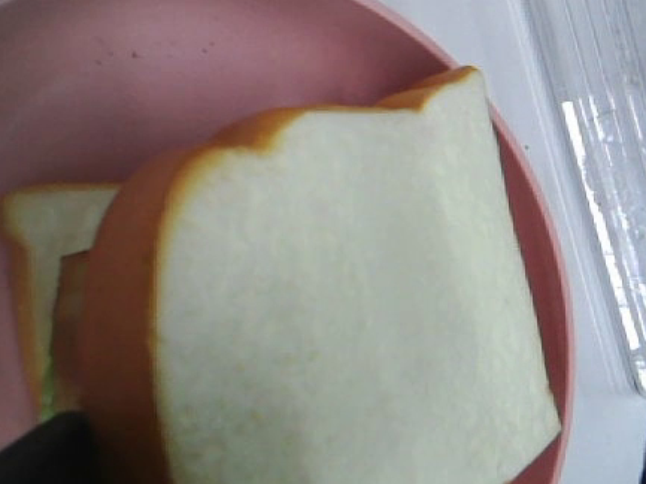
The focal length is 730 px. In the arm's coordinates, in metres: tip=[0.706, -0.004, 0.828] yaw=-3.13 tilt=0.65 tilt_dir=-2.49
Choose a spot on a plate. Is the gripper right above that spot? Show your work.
Plate: pixel (105, 60)
Spot straight below the gripper: (182, 380)
Gap right in the image: about -0.024 m
Gap up in the image: about 0.082 m
Image right, in the arm's axes = (cos(yaw), sin(yaw)) = (cos(-3.13), sin(-3.13)) = (-1.000, -0.012)
Image up, in the arm's axes = (-sin(yaw), cos(yaw)) = (0.012, -1.000)
Move = gap right * image right + gap up * image up = -0.024 * (-1.000, -0.012) + 0.082 * (0.012, -1.000) = (0.025, -0.082) m
Target = tip + move = (0.706, -0.004) + (0.025, -0.082) = (0.731, -0.086) m
Length of the move = sqrt(0.025^2 + (-0.082)^2) = 0.086 m
Lined up (within 0.02 m)? 0.086 >= 0.02, so no
